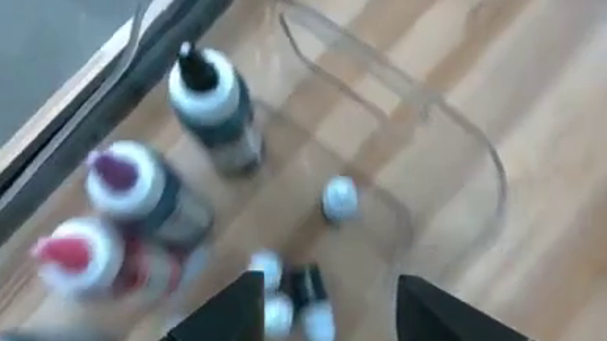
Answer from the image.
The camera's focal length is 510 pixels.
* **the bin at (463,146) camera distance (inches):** 11.8
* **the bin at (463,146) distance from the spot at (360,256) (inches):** 3.5
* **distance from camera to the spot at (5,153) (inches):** 11.7
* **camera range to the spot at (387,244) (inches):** 11.3
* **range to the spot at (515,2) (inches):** 12.8
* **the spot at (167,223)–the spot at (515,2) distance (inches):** 9.8
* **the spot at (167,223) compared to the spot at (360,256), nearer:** spot at (167,223)
